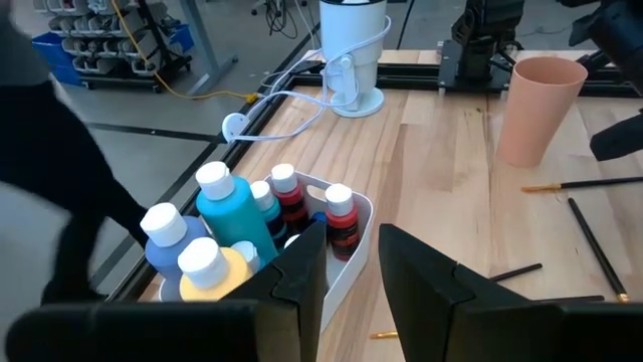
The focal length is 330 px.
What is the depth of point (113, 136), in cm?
233.7
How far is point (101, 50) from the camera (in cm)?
263.5
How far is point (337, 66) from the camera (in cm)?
53.6
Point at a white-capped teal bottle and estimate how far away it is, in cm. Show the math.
Position in the image: (226, 205)
Endpoints: (209, 225), (256, 205)
Apparent size = √((256 - 209)² + (225 - 205)²) = 51 px
Actual size ≈ 4.5 cm
Depth = focal length × actual size / apparent size = 330 × 4.5 / 51 = 29.1 cm
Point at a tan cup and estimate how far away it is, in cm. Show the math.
Position in the image: (546, 73)
Endpoints: (508, 96), (561, 121)
Apparent size = √((561 - 508)² + (121 - 96)²) = 59 px
Actual size ≈ 6.8 cm
Depth = focal length × actual size / apparent size = 330 × 6.8 / 59 = 38.0 cm
